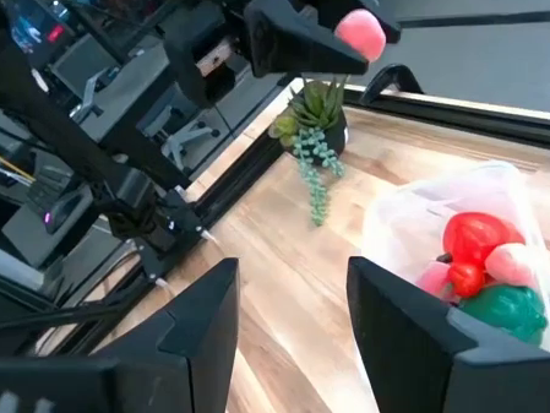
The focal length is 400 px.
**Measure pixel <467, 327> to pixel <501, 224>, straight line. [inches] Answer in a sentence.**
Measured point to point, pixel <467, 327> and pixel <501, 224> are 11.7 in apart.

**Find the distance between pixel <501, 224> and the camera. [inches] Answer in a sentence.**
In this image, the depth of pixel <501, 224> is roughly 12.7 in.

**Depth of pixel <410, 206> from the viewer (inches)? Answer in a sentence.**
The z-distance from the camera to pixel <410, 206> is 14.4 in.

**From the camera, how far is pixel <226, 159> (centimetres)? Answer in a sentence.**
Looking through the camera, pixel <226, 159> is about 79.5 cm away.

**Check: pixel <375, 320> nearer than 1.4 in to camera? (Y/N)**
N

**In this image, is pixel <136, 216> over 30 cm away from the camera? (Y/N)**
Y

